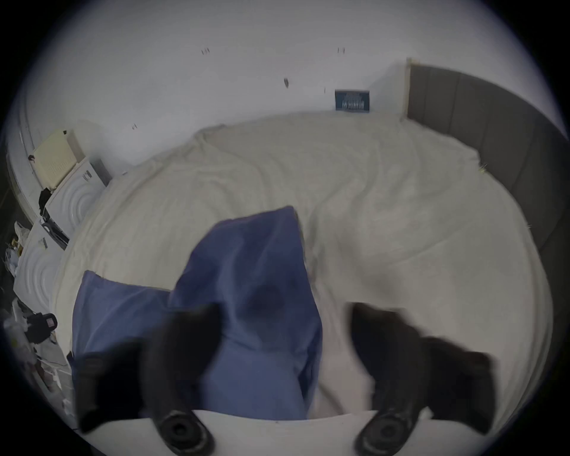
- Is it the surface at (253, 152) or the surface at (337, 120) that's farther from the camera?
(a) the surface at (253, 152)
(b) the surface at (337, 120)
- b
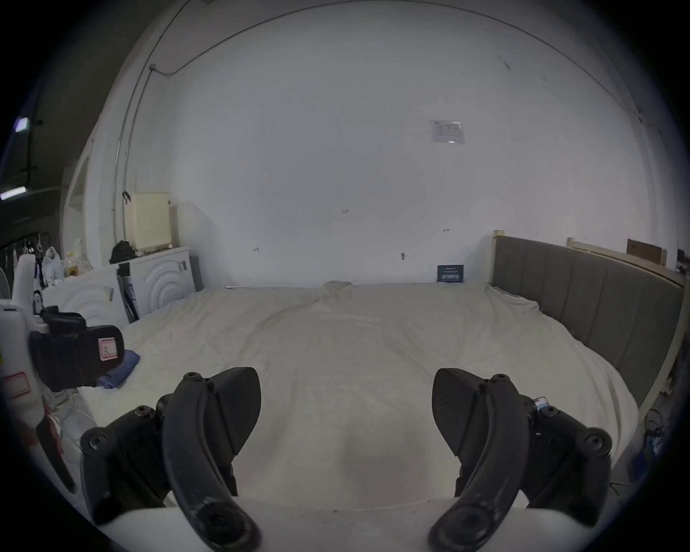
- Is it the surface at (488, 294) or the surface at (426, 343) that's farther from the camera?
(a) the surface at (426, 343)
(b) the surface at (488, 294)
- b
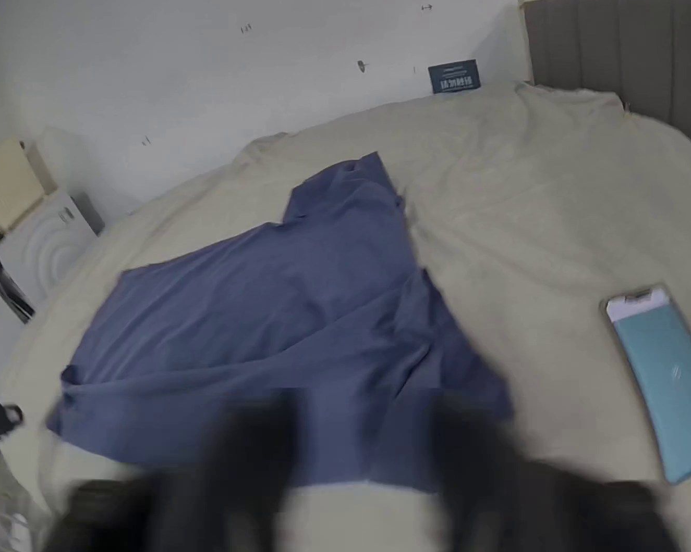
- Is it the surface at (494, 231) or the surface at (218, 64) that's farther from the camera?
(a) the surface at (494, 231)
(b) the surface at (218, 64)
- b
